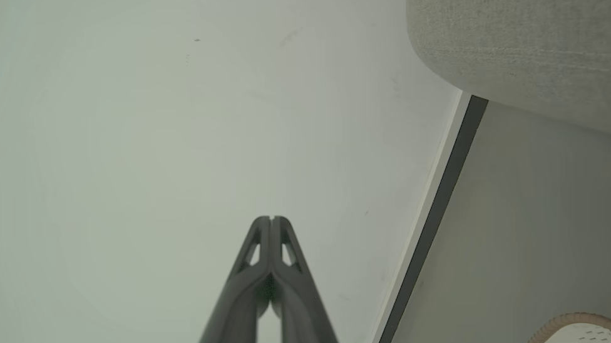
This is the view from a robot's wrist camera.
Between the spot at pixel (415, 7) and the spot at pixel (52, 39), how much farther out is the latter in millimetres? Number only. 171
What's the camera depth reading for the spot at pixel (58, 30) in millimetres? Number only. 513
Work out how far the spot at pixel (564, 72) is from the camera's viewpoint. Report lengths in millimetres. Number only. 205
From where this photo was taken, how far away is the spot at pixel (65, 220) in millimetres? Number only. 642
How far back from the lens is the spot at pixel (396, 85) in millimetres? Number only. 657
